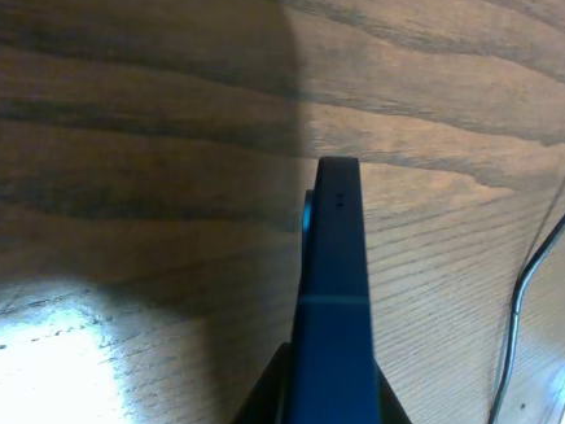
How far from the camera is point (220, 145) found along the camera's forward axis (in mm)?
92

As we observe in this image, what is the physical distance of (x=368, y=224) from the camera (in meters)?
0.127

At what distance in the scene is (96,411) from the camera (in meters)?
0.101

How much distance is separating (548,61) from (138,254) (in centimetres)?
15.5

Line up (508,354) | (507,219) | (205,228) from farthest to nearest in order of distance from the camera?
(508,354), (507,219), (205,228)

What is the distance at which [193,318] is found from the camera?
0.106 m

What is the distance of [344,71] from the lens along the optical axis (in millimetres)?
101

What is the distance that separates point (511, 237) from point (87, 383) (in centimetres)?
17.6

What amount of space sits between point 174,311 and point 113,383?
0.021 meters

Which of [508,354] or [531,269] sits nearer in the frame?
[531,269]

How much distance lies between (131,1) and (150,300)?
60 mm

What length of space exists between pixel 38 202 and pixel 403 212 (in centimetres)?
9.9

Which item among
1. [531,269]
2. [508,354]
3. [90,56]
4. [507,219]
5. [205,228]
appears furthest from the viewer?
[508,354]

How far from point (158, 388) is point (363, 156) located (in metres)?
0.080

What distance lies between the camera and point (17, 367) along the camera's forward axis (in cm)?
8.7

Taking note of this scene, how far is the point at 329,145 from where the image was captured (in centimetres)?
10.7

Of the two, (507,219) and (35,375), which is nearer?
(35,375)

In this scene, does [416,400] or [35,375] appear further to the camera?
[416,400]

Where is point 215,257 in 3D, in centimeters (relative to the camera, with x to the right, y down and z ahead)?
(-1.5, 1.1, 10.2)

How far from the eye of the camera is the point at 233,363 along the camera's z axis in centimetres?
11.9

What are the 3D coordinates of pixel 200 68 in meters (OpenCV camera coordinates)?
(-0.016, -0.028, 0.083)

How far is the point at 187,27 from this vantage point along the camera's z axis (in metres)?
0.080

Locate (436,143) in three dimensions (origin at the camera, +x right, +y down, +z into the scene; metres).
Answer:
(0.049, -0.022, 0.130)
